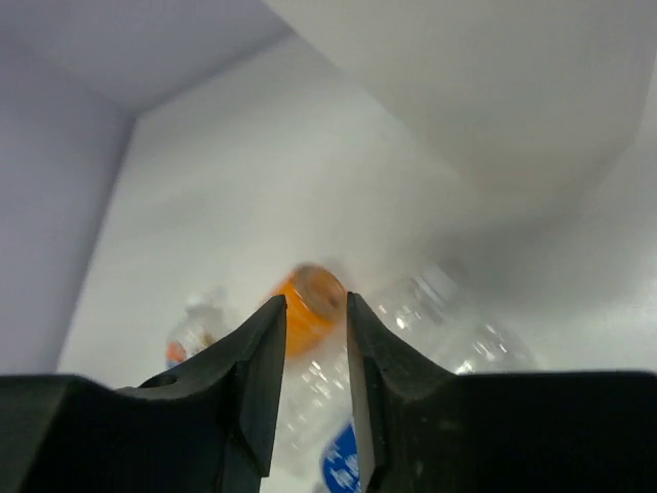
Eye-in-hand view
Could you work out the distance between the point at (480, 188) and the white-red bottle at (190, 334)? ~0.323 metres
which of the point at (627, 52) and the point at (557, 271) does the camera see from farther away the point at (557, 271)
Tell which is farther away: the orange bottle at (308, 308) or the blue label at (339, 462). the orange bottle
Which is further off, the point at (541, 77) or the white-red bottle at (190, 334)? the white-red bottle at (190, 334)
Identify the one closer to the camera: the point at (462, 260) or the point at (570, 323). the point at (570, 323)
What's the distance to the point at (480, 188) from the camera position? ~0.343 metres
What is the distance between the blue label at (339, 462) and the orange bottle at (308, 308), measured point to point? ~0.117 metres
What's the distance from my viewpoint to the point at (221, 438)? ~0.062 metres
